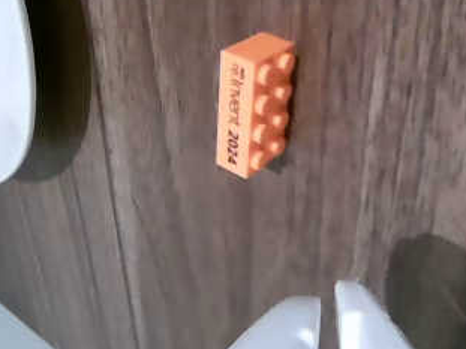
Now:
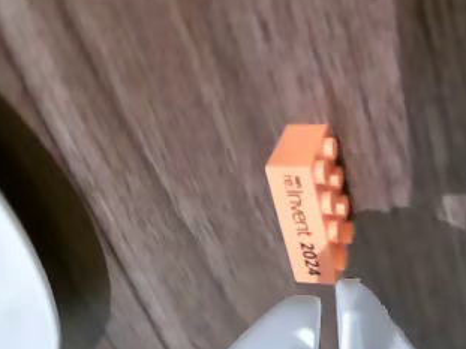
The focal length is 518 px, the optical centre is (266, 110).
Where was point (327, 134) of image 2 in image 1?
[289, 50]
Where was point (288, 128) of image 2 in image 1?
[260, 33]
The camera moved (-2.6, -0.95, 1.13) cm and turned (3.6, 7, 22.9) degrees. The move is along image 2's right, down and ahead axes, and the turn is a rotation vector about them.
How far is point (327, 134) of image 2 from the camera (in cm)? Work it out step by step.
In image 1: (289, 50)
Lens distortion: small
Corrected for the turn = (289, 50) rotated by (-3.6, -7, -22.9) degrees = (209, 90)
Disparity in x = 209 − 327 = -118 px
Pixels from centre = 209 − 266 = -57 px
Depth = (focal length × move right − pixels from centre × move ahead) ÷ disparity = (518 × (-2.6) − (-57) × 1.13) ÷ (-118) = (-1346.8 − (-64.41)) ÷ (-118) = -1282.39 ÷ (-118) = 10.9 cm
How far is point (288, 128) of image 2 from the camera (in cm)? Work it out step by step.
In image 1: (260, 33)
Lens distortion: small
Corrected for the turn = (260, 33) rotated by (-3.6, -7, -22.9) degrees = (175, 85)
Disparity in x = 175 − 288 = -113 px
Pixels from centre = 175 − 266 = -91 px
Depth = (focal length × move right − pixels from centre × move ahead) ÷ disparity = (518 × (-2.6) − (-91) × 1.13) ÷ (-113) = (-1346.8 − (-102.83)) ÷ (-113) = -1243.97 ÷ (-113) = 11.0 cm
